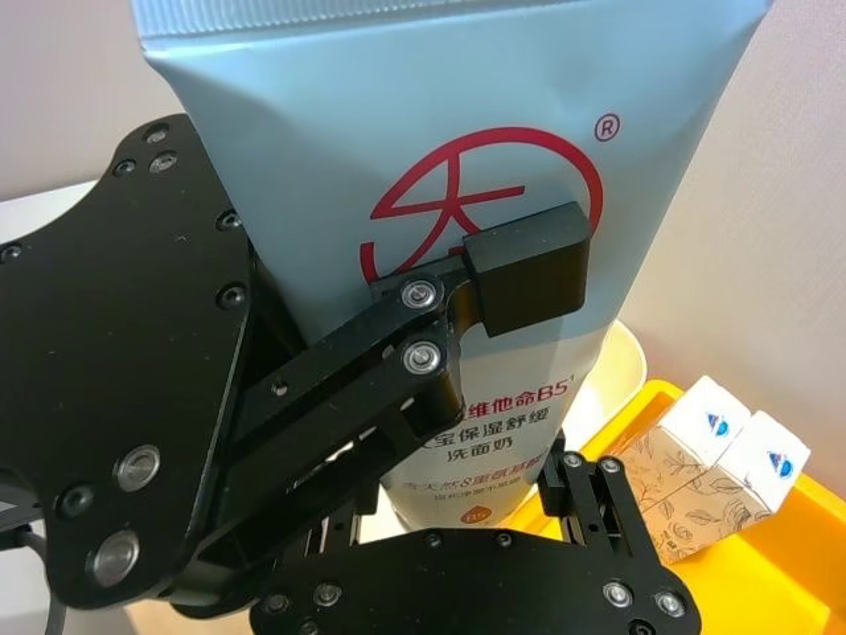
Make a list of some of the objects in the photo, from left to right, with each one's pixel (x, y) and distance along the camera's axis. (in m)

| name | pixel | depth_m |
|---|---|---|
| white floral box | [698, 429] | 0.297 |
| white floral box | [751, 480] | 0.276 |
| yellow plastic bin | [784, 574] | 0.345 |

